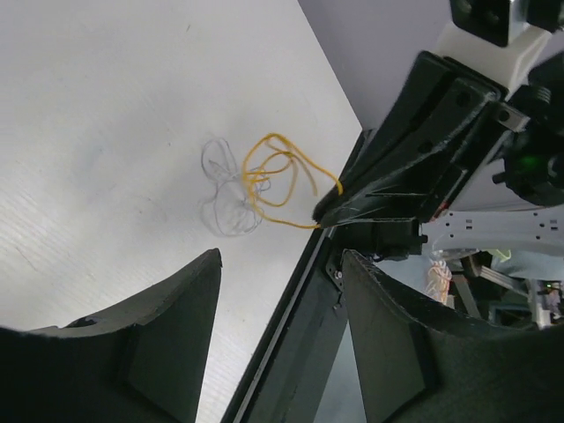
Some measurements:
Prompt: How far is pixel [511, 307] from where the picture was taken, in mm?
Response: 3438 mm

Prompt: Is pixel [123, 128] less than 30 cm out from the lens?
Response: no

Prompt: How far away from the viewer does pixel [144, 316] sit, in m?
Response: 0.078 m

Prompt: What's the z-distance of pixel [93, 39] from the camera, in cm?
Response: 34.0 cm

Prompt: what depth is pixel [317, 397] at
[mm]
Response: 530 mm

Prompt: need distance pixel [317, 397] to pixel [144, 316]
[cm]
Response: 52.6 cm

